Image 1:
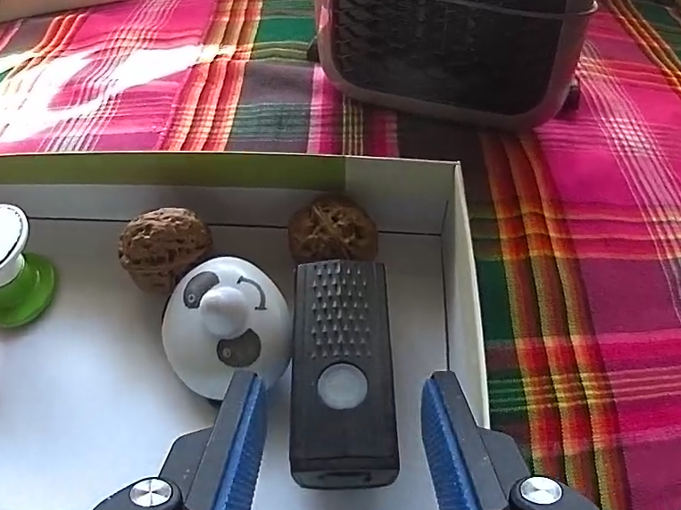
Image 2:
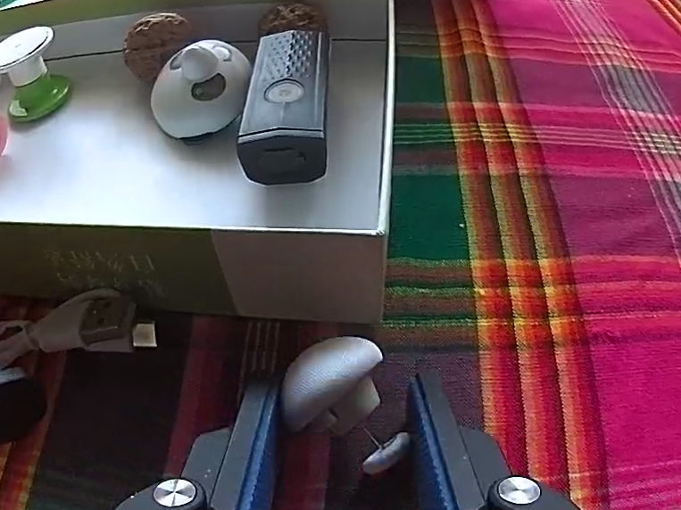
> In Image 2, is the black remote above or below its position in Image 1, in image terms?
above
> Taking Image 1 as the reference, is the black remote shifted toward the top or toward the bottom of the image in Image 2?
toward the top
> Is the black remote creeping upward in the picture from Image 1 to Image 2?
yes
